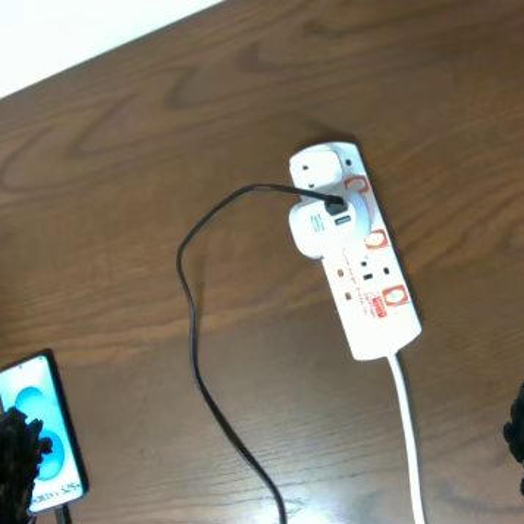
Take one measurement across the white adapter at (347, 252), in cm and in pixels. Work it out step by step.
Real span ≈ 20.7 cm
Edge pixels: (309, 147), (385, 356)
Apparent span = √((385 - 309)² + (356 - 147)²) = 222 px
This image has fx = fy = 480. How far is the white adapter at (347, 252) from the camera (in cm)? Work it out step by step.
Distance from the camera = focal length · real span / apparent span = 480 · 20.7 / 222 = 44.8 cm
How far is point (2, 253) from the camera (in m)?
0.566
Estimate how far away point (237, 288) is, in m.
0.489
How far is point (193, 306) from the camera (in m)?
0.498
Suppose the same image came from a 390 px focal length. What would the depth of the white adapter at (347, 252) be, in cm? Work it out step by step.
Distance from the camera = focal length · real span / apparent span = 390 · 20.7 / 222 = 36.4 cm
